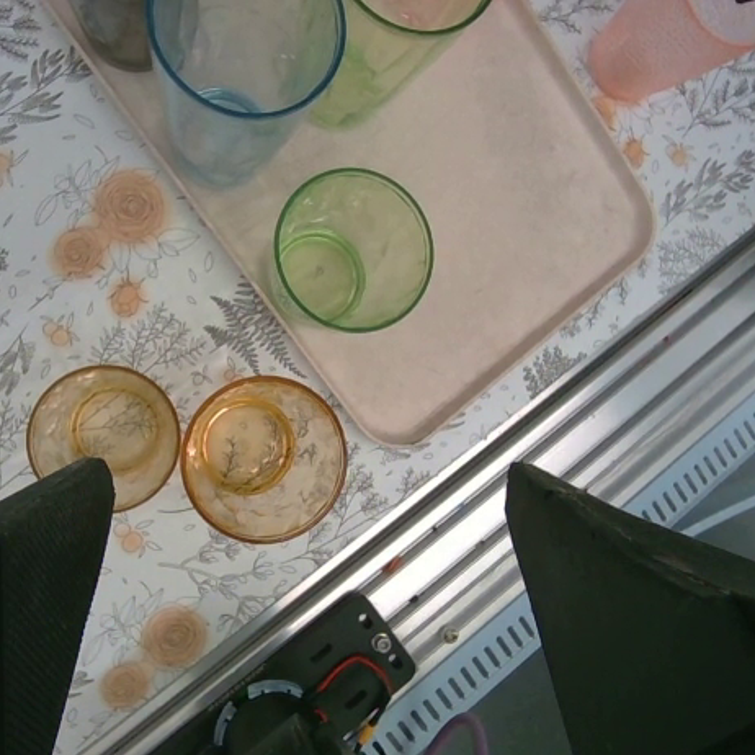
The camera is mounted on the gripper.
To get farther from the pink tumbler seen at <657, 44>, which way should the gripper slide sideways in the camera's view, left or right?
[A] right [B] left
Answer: B
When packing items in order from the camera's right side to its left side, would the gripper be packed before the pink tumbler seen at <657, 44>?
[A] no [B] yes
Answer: A
